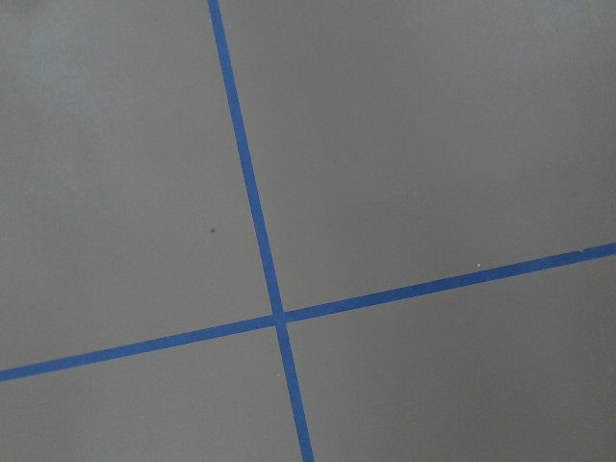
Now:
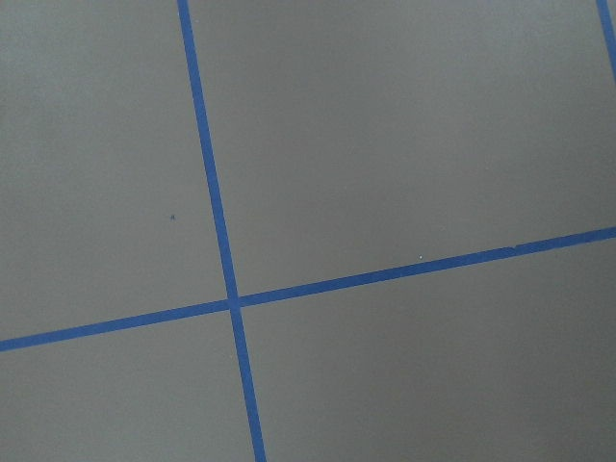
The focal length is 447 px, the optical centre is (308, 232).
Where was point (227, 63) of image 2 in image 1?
[264, 67]
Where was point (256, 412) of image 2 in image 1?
[307, 434]
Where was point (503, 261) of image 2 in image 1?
[570, 266]
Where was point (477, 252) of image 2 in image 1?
[541, 258]
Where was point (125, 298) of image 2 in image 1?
[167, 316]
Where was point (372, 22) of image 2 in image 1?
[416, 16]
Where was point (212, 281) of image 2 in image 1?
[255, 296]
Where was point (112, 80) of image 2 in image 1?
[146, 91]
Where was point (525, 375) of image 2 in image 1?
[598, 391]
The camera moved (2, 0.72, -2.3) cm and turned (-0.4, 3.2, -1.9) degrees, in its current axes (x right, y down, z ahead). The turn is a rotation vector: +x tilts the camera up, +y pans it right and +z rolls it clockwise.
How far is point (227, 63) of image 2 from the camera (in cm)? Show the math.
Match in image 1: (264, 67)
Lens distortion: small
With the camera's turn undone = (264, 67) rotated by (0.4, -3.2, 1.9) degrees = (244, 61)
Disparity in x = 244 - 227 = 17 px
Pixels from centre = 244 - 308 = -64 px
Depth = (focal length * move right - pixels from centre * move ahead) / disparity = (447 * 2 - (-64) * (-2.3)) / 17 = (894 - 147.2) / 17 = 746.8 / 17 = 43.9 cm
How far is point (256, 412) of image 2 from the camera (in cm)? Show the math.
Match in image 1: (307, 434)
Lens distortion: small
With the camera's turn undone = (307, 434) rotated by (0.4, -3.2, 1.9) degrees = (275, 430)
Disparity in x = 275 - 256 = 19 px
Pixels from centre = 275 - 308 = -33 px
Depth = (focal length * move right - pixels from centre * move ahead) / disparity = (447 * 2 - (-33) * (-2.3)) / 19 = (894 - 75.9) / 19 = 818.1 / 19 = 43.1 cm
